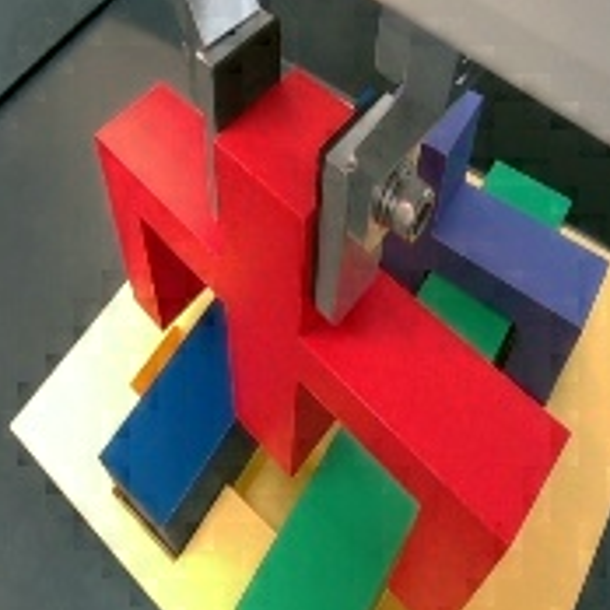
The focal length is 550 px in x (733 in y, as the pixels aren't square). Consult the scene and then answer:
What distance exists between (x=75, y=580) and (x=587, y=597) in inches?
9.87

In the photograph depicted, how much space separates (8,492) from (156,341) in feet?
0.376

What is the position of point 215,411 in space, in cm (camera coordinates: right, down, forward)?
(-3.6, 3.2, 21.6)

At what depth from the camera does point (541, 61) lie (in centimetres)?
7.2

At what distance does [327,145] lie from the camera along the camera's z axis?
0.118 m

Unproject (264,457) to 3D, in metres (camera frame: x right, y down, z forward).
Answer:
(-0.020, 0.055, 0.261)

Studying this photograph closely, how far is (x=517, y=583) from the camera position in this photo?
0.695ft

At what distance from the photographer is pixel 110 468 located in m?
0.206

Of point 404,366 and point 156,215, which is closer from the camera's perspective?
point 404,366

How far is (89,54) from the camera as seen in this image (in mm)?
458

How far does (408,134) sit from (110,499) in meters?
0.179

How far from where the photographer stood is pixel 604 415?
243 millimetres

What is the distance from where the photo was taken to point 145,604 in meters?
0.261

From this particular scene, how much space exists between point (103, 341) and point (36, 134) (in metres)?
0.218

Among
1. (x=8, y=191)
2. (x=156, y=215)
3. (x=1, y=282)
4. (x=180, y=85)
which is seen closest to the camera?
(x=156, y=215)

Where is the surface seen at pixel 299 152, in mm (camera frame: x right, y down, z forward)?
(-1, -28, 135)

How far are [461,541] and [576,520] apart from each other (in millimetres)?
109

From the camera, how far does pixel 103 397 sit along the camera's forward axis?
252 mm

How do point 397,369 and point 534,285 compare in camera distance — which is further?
point 534,285

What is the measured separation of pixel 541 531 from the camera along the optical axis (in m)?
0.221

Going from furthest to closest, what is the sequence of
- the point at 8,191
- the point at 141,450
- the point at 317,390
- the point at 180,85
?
the point at 180,85 > the point at 8,191 > the point at 141,450 > the point at 317,390

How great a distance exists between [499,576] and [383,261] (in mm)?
115
